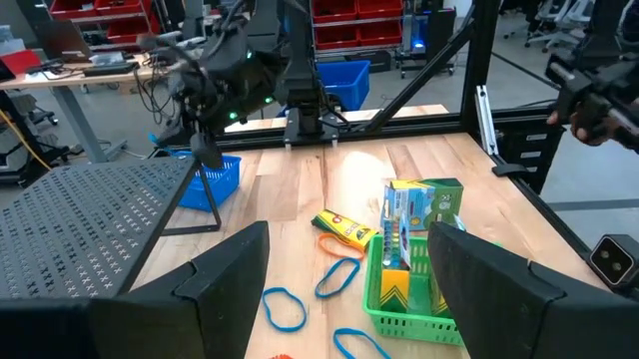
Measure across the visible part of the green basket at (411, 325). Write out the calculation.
Real span ≈ 11.5 cm
Opposite edges: (411, 338), (422, 237)
Span in pixels = √((422 − 411)² + (338 − 237)²) = 102 px
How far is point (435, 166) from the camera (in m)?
0.634
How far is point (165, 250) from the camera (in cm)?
50.1
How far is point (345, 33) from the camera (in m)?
4.173
